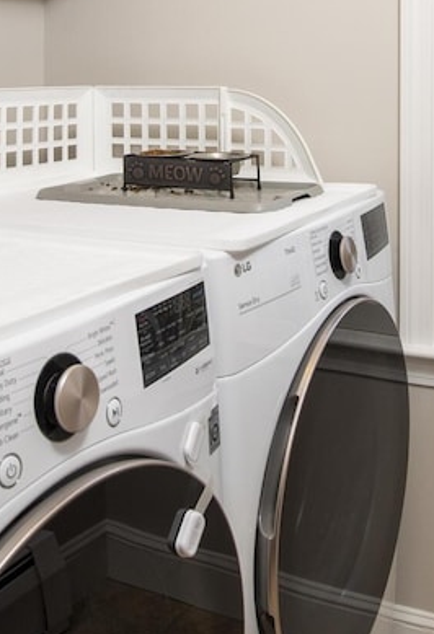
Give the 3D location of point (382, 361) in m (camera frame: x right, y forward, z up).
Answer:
(0.29, 1.66, -0.07)

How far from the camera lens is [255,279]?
1.22m

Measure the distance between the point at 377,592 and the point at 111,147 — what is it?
1.06 m

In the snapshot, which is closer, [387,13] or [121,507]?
[121,507]

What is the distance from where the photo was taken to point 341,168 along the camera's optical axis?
1.98 m

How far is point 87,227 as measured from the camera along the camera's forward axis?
53.7 inches

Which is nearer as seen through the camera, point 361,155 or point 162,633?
point 162,633

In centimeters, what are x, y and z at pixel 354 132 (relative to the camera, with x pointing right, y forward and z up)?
(29, 196, 39)

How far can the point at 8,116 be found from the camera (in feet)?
6.71

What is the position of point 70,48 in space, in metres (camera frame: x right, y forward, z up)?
(-0.36, 2.25, 0.67)

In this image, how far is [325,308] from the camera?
1.44m

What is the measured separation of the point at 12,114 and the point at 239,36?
0.54 m

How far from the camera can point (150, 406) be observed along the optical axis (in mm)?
985

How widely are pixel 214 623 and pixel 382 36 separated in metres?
1.25

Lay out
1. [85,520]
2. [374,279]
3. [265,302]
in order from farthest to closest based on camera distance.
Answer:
[374,279]
[265,302]
[85,520]

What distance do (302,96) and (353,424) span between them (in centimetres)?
79

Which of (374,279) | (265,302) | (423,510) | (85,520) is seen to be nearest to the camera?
(85,520)

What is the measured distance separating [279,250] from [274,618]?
0.47m

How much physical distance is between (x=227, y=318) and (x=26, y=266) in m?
0.25

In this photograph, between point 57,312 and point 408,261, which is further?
point 408,261

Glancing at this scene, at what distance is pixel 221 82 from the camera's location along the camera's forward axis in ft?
6.80

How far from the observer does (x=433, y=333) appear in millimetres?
1982

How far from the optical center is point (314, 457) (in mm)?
1383
